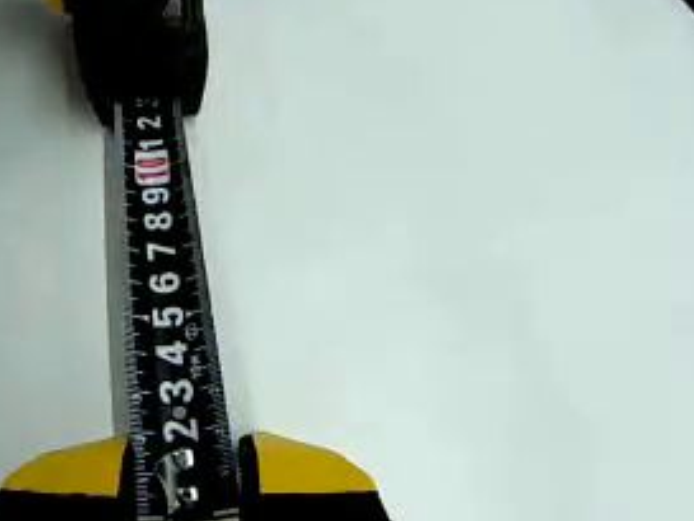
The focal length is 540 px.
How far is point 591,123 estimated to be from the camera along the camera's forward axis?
226 mm

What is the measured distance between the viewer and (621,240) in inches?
7.74

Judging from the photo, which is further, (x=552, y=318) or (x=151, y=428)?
(x=552, y=318)

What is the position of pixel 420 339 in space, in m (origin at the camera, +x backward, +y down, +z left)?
(-0.160, 0.024, -0.023)

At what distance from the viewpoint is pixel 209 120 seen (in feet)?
0.599

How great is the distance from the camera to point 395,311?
0.163m

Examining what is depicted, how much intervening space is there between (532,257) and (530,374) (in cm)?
4.2

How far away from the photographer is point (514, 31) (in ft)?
0.817

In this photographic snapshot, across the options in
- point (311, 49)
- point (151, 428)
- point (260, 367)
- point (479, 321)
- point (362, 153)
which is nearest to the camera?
point (151, 428)

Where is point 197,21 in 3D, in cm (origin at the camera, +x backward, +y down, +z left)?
(-15.4, -7.6, 4.5)

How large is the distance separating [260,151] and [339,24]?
0.084m

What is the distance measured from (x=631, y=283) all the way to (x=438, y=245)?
83 millimetres

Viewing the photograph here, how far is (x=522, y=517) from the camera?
0.461ft

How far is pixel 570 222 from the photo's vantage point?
0.195 meters

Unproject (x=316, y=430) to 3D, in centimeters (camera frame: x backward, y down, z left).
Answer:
(-14.1, 4.6, 0.6)

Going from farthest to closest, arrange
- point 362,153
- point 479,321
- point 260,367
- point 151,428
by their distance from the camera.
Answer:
point 362,153 → point 479,321 → point 260,367 → point 151,428

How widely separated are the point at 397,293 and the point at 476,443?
2.05 inches

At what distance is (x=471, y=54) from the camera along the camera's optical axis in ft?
0.758

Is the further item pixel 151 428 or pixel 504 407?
pixel 504 407

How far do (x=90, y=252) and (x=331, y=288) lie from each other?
7.4 centimetres

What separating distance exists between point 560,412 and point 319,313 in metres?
0.085

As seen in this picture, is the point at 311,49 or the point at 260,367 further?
the point at 311,49

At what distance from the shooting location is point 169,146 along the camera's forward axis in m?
0.159
